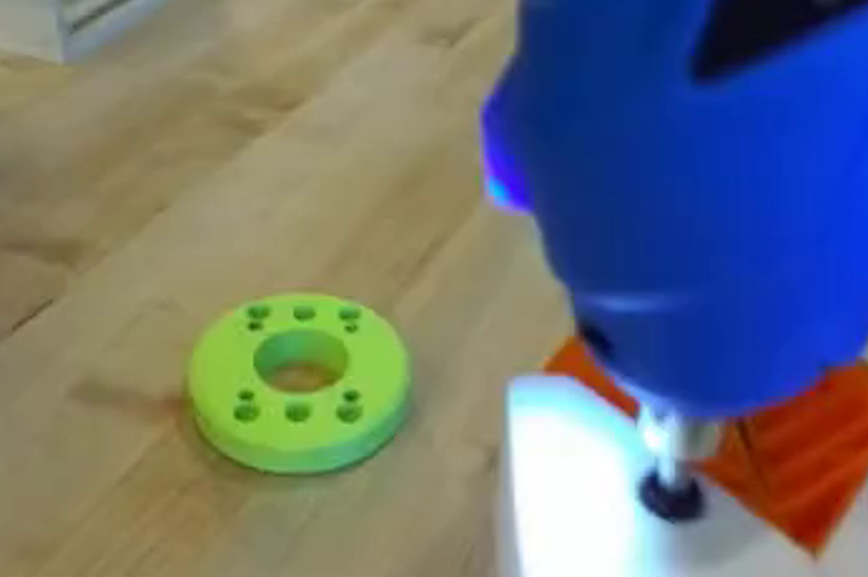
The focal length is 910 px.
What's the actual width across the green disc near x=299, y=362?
86 mm
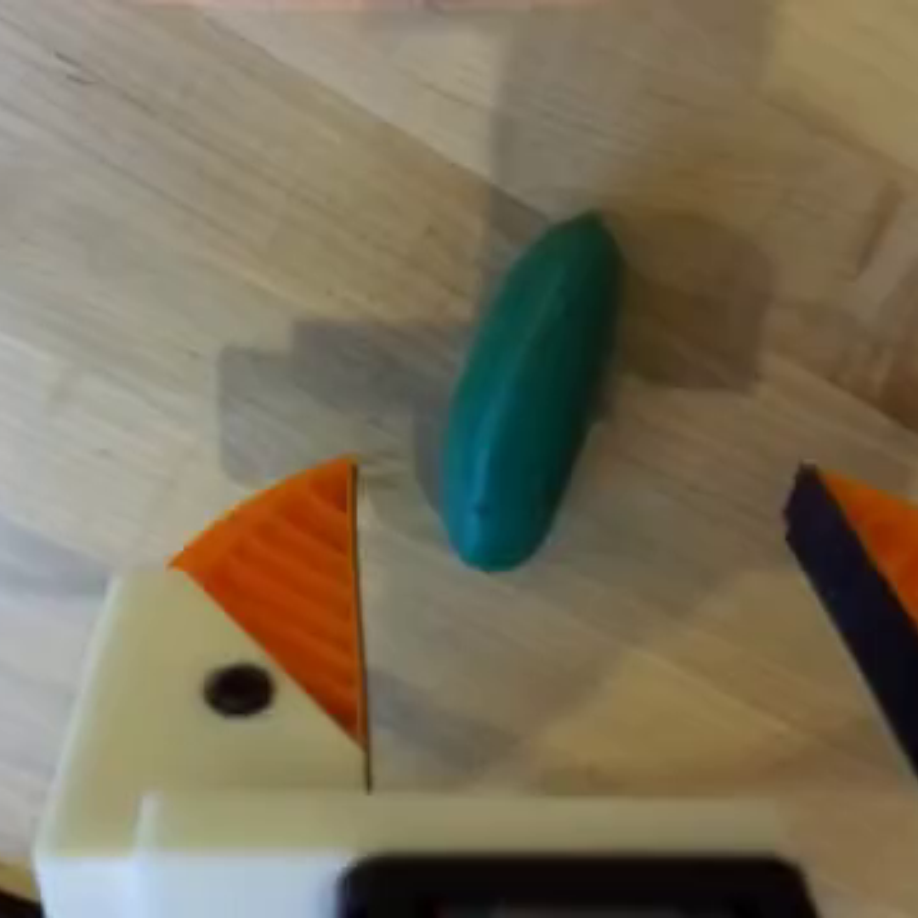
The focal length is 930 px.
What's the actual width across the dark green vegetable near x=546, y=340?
31 mm
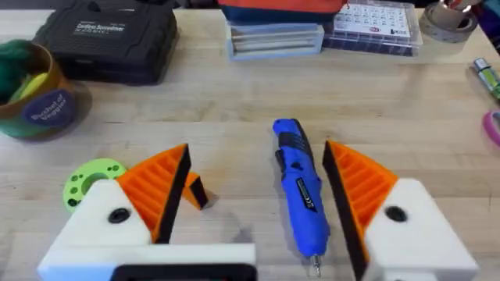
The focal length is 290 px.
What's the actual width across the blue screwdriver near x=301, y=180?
45 mm
